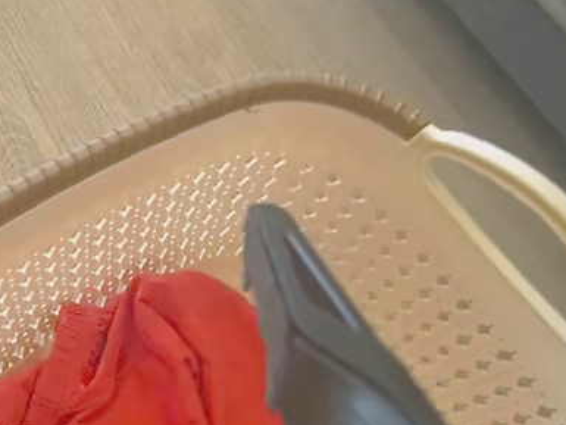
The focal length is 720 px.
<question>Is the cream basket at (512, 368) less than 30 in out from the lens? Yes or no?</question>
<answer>yes</answer>
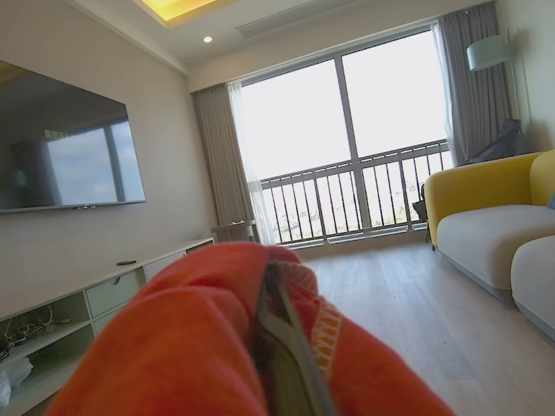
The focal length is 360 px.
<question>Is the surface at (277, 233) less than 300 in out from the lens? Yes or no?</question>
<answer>yes</answer>
